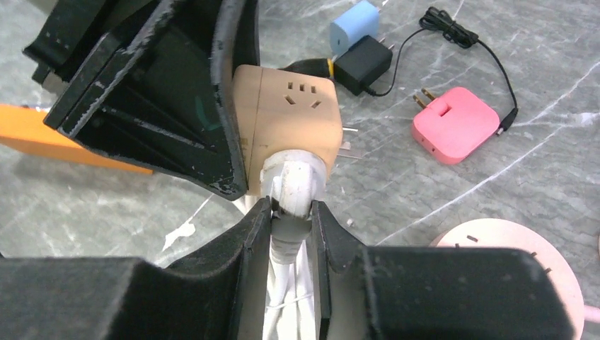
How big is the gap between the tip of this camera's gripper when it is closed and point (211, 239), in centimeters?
15.1

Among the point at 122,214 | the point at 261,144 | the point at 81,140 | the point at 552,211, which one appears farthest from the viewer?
the point at 122,214

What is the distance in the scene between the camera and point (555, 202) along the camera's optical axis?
0.254m

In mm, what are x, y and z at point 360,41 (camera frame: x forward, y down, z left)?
(303, -126, -54)

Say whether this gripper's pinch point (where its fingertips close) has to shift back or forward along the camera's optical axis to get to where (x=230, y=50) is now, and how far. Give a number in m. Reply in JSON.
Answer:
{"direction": "back", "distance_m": 0.050}

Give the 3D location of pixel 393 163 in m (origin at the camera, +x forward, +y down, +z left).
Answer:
(0.280, -0.005, -0.080)

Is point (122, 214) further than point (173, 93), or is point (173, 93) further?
point (122, 214)

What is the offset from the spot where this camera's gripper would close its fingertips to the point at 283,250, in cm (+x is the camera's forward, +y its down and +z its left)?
(0.3, 2.2, 0.5)

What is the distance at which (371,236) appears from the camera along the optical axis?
0.259 meters

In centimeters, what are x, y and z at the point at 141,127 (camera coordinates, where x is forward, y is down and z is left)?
(12.5, -1.7, 6.7)

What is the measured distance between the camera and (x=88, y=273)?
3.2 cm

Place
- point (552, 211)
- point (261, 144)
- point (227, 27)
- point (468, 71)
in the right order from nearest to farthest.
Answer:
point (227, 27) → point (261, 144) → point (552, 211) → point (468, 71)

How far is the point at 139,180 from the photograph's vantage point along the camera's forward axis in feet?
0.983

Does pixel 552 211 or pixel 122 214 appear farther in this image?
pixel 122 214

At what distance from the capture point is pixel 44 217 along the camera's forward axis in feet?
0.971

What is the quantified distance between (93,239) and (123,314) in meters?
0.312

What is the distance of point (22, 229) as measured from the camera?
11.54 inches

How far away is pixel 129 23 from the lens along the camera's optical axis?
0.094 metres

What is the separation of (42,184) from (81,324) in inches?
14.71

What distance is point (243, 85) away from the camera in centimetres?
15.7

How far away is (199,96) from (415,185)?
0.211m

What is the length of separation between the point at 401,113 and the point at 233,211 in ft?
0.606

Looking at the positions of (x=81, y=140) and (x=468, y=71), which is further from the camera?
(x=468, y=71)

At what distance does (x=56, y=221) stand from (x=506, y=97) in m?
0.451

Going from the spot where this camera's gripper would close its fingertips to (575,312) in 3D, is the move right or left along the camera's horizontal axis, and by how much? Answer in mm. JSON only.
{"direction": "right", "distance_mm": 33}

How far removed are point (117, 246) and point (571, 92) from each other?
1.470ft

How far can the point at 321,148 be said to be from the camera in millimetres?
148
